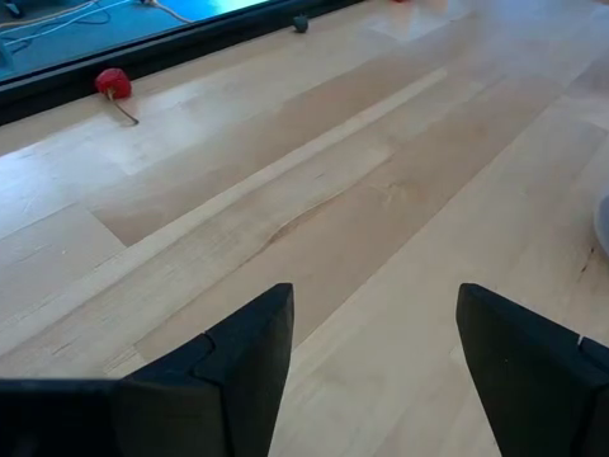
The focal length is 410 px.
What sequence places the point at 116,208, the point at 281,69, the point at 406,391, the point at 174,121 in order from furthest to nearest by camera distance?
the point at 281,69
the point at 174,121
the point at 116,208
the point at 406,391

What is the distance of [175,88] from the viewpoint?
12.55 inches

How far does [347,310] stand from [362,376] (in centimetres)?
3.1

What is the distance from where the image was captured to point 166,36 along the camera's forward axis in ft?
1.125

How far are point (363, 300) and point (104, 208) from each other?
0.470ft

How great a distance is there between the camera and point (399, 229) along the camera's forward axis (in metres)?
0.219

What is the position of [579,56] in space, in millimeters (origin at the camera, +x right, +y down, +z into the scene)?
(284, -178, 405)

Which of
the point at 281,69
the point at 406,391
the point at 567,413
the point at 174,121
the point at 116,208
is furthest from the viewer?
the point at 281,69

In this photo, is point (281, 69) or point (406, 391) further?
point (281, 69)

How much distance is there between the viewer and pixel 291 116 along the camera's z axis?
29.7cm

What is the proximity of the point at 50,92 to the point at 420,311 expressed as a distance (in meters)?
0.282

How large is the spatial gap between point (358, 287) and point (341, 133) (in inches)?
5.14

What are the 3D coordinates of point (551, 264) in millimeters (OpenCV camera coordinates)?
(128, 19, 204)

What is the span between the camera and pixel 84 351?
164mm

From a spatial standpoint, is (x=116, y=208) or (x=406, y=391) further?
(x=116, y=208)

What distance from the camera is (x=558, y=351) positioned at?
65mm

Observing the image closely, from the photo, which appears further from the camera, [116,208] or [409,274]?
[116,208]

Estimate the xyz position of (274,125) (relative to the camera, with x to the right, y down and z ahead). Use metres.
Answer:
(-0.020, -0.072, 0.288)

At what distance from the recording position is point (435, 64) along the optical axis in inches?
14.64

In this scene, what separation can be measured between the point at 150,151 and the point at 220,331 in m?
0.210

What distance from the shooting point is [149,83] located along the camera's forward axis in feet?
1.060

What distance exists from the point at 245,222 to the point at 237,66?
0.189 m

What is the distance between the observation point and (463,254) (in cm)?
20.8
